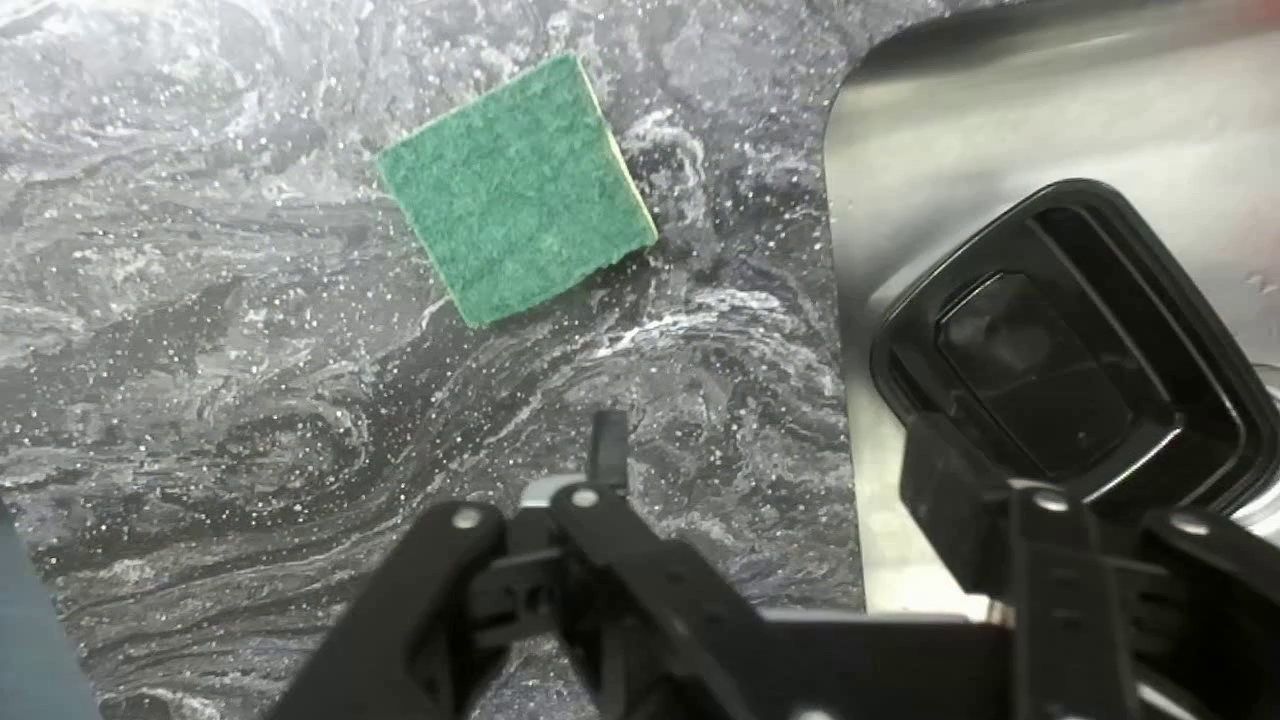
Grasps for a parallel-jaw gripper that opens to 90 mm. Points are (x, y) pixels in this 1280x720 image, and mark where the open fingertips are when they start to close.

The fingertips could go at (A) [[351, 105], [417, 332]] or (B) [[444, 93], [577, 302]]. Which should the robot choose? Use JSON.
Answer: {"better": "B", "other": "slips"}

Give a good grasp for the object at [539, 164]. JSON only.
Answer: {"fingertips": [[464, 89], [571, 302]]}

